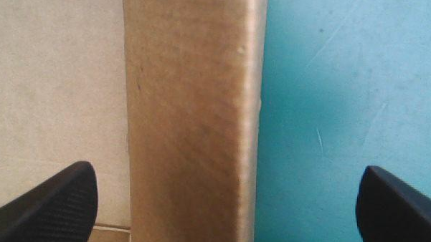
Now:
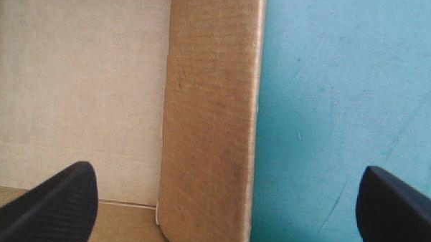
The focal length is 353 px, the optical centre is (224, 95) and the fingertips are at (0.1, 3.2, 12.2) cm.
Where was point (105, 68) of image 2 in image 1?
[41, 49]
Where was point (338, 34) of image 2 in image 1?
out of view
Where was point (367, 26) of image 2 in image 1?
out of view
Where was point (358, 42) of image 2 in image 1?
[414, 0]
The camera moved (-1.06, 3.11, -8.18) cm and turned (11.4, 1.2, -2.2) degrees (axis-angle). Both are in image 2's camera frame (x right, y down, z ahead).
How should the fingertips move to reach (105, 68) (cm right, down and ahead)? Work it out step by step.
Same point in image 1: (41, 49)
Lens distortion: small
Corrected for the turn = (41, 49) rotated by (-11.4, -1.2, 2.2) degrees = (34, 112)
Parallax in x = 34 - 105 = -71 px
Pixels from centre = 34 - 224 = -190 px
Depth = (focal length · move right - pixels from centre · move ahead) / parallax = (353 · (-1.06) - (-190) · (-8.18)) / (-71) = (-374.18 - 1554.2) / (-71) = -1928.38 / (-71) = 27.2 cm
Right of the camera = (x - centre x) · depth / focal length = (105 - 224) · 27.2 / 353 = -9.2 cm
Down from the camera = (y - centre y) · depth / focal length = (68 - 95) · 27.2 / 353 = -2.1 cm
From the fingertips = (right, down, depth) - fingertips = (-9.2, -2.1, 27.2) - (0.1, 3.2, 12.2) = (-9.3, -5.3, 15.0) cm
Is that point where the fingertips would close? no
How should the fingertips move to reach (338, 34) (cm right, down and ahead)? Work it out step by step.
Same point in image 1: out of view, so can't triangulate
Depth by eye ≈ 25.5 cm
Right of the camera = (x - centre x) · depth / focal length = (338 - 224) · 25.5 / 353 = 8.2 cm
Down from the camera = (y - centre y) · depth / focal length = (34 - 95) · 25.5 / 353 = -4.4 cm
From the fingertips = (right, down, depth) - fingertips = (8.2, -4.4, 25.5) - (0.1, 3.2, 12.2) = (8.1, -7.6, 13.3) cm
Is that point where the fingertips would close? no
